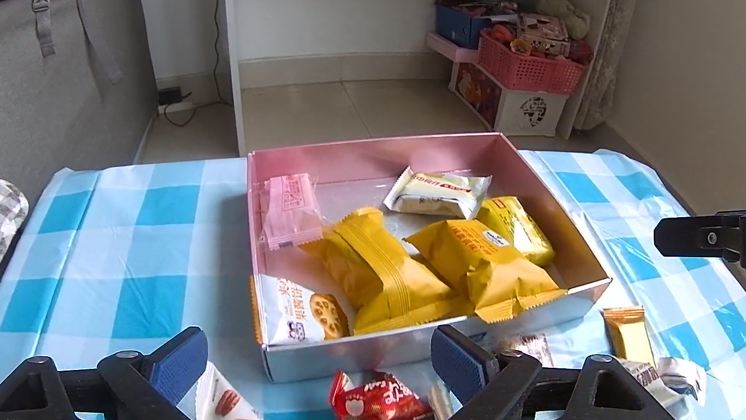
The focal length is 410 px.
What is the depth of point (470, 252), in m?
0.258
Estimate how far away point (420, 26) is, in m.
1.196
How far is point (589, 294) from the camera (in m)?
0.251
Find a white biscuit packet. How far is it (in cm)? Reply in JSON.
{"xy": [296, 315], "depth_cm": 24.4}
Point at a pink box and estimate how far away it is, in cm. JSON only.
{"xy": [354, 174], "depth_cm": 38.8}
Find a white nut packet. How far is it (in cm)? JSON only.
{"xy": [430, 194], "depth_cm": 34.1}
